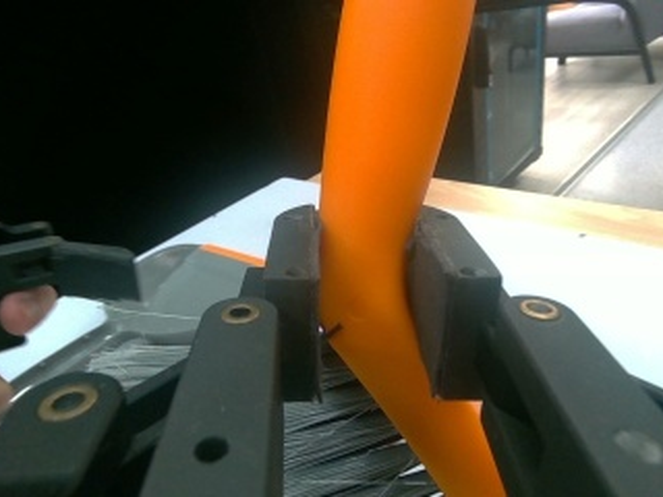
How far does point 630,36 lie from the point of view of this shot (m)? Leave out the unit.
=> 2.792
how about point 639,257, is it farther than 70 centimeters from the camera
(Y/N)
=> N.
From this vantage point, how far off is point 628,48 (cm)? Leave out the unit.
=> 283.8
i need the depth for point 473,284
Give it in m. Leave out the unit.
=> 0.074
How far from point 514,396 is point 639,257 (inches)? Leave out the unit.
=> 14.0
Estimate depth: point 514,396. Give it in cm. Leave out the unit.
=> 6.8
